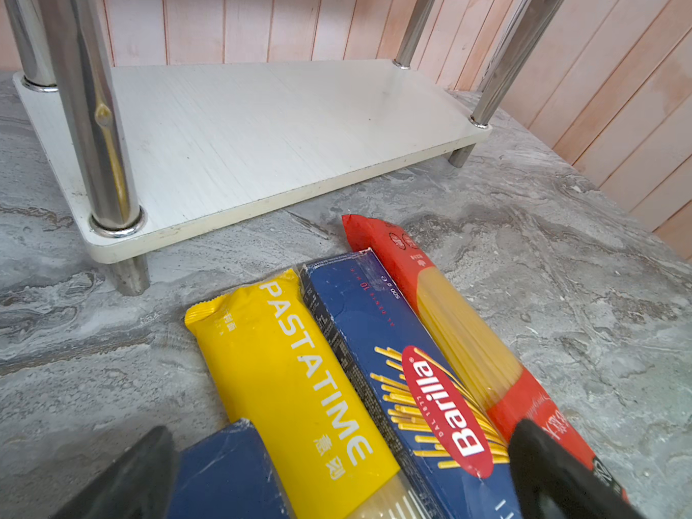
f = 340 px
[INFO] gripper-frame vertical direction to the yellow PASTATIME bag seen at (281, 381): down
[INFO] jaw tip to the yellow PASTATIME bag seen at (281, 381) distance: 13.0 centimetres
